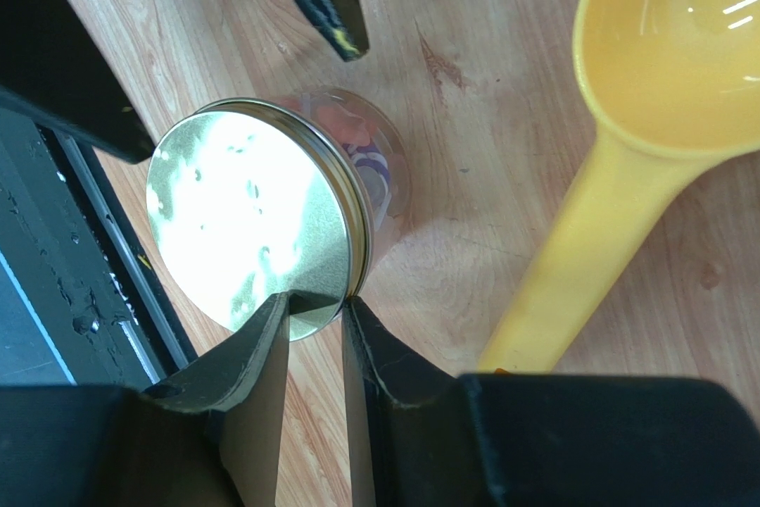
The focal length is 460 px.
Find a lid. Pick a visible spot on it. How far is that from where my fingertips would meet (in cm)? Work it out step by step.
Where the fingertips would meet: pixel (312, 304), depth: about 14.9 cm
Lid: pixel (252, 201), depth: about 14.2 cm
Forward = object depth - fingertip depth = 14.2 - 14.9 = -0.7 cm
Right of the fingertips: about -1.8 cm
Down from the fingertips: about -3.3 cm
Straight-line distance = sqrt(forward^2 + right^2 + down^2) = sqrt((-0.7)^2 + (-1.8)^2 + (-3.3)^2) = 3.8 cm
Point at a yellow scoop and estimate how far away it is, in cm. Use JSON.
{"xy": [672, 55], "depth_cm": 11.6}
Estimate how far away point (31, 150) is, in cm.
29.5
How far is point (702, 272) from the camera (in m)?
0.15
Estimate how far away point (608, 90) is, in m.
0.11
